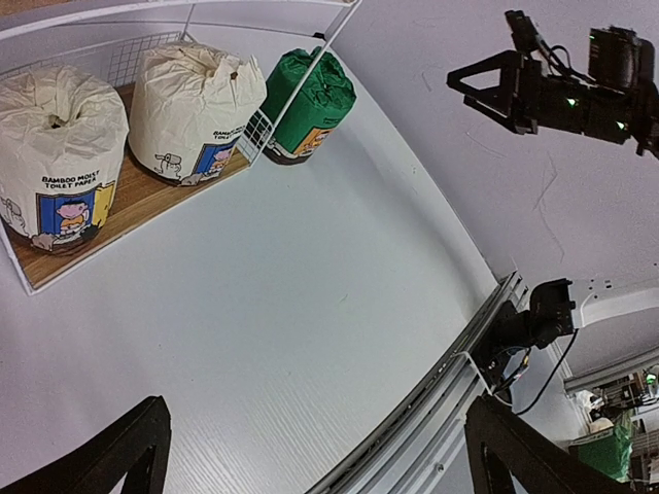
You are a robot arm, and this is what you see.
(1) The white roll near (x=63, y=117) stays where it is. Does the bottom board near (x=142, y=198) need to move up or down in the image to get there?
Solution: up
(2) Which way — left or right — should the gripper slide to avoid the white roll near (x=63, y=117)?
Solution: right
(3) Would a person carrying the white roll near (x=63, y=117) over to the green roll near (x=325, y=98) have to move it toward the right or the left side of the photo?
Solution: right
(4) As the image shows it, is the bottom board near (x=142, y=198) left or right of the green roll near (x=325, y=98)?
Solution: left
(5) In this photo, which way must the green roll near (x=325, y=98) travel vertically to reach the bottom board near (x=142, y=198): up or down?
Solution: down
